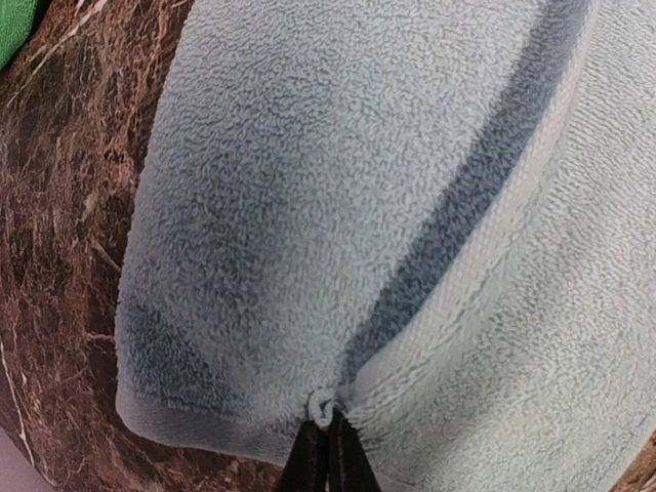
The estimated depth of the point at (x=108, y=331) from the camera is 12.3 cm.
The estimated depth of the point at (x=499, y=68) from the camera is 7.3 cm.
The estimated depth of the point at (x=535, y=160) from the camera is 7.4 cm.
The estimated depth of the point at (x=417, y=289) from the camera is 8.5 cm.
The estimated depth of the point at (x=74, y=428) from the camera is 14.9 cm.
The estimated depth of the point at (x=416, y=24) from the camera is 7.5 cm.
